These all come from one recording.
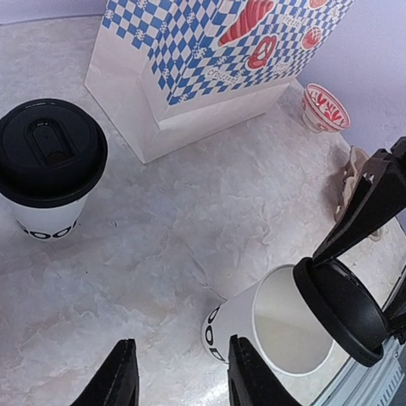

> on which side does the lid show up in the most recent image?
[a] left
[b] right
[a] left
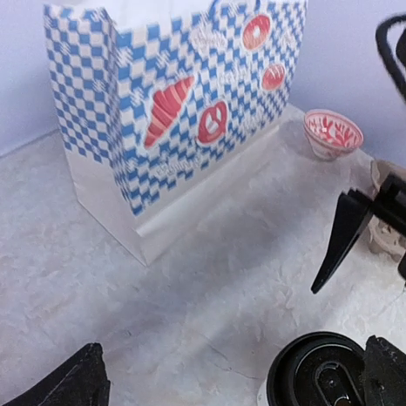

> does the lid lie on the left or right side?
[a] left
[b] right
[b] right
